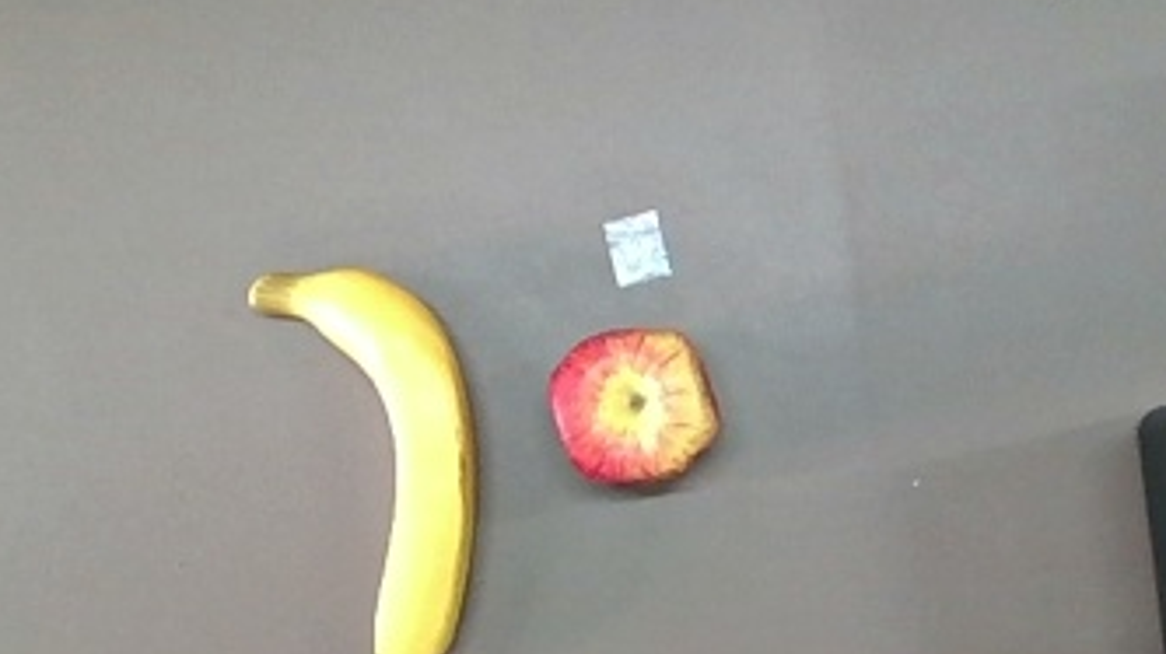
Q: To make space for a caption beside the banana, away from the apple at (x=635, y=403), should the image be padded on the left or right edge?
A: left
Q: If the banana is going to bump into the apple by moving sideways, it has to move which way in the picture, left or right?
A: right
